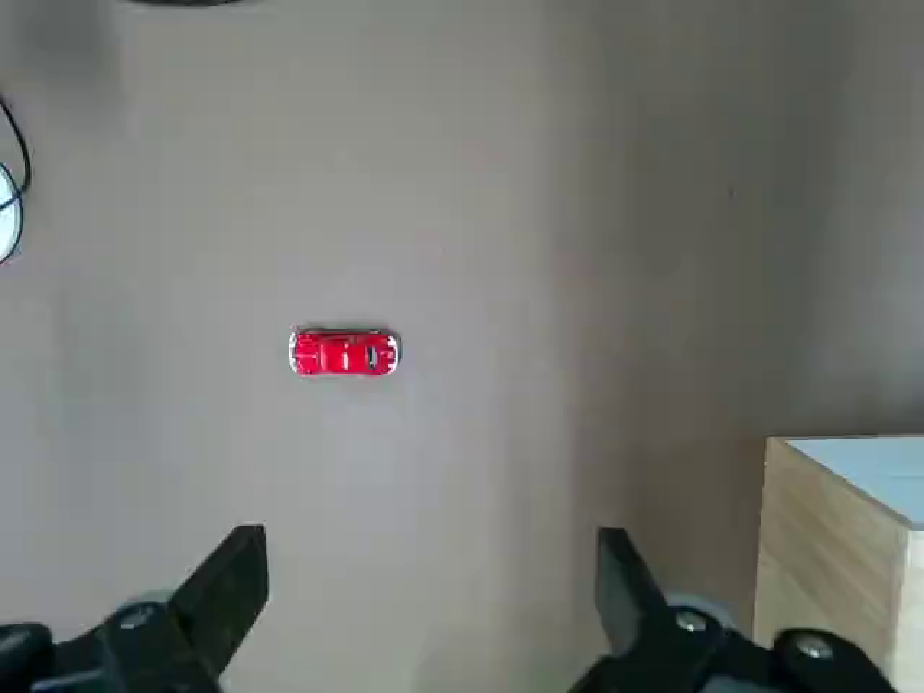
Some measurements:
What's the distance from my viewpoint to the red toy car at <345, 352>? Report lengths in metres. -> 0.582 metres.
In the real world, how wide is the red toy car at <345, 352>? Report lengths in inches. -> 1.9 inches.
